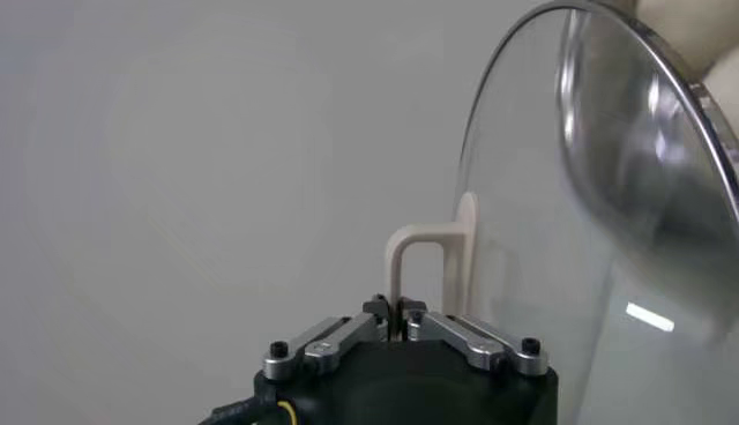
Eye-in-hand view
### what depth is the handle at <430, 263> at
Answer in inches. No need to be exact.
22 in

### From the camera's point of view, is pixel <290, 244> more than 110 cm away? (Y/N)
N

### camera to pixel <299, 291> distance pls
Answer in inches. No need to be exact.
23 in

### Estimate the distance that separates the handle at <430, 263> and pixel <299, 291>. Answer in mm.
200 mm

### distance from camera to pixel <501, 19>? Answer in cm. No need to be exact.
49 cm

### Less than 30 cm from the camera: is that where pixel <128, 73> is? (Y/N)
N

